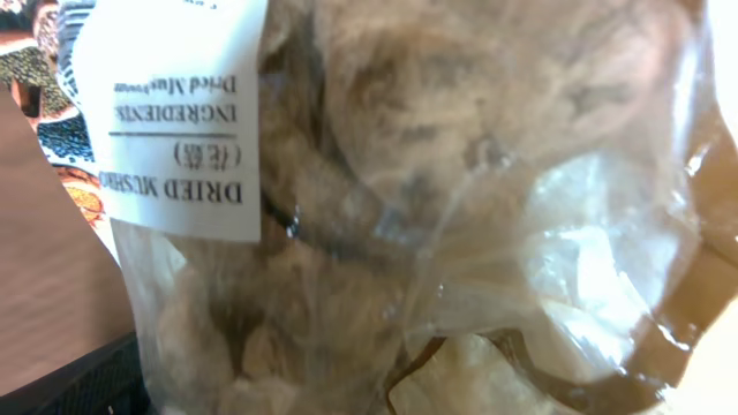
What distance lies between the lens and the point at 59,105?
86 millimetres

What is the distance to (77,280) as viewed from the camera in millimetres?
98

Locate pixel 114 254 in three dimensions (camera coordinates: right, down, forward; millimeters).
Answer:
(-66, 12, 96)

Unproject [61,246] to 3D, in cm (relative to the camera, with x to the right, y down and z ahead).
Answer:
(-8.0, 1.0, 9.6)

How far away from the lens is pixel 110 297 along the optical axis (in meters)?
0.10

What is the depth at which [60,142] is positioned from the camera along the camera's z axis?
0.09 m

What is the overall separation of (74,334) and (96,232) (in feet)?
0.11

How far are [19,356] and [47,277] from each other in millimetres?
28

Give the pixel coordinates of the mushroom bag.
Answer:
(438,208)

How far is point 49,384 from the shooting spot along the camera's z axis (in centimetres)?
6.1

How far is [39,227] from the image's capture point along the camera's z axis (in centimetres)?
9.5

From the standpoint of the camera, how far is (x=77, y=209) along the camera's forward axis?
9.3cm

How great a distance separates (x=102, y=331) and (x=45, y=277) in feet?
0.07

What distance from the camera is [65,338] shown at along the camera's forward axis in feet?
0.34
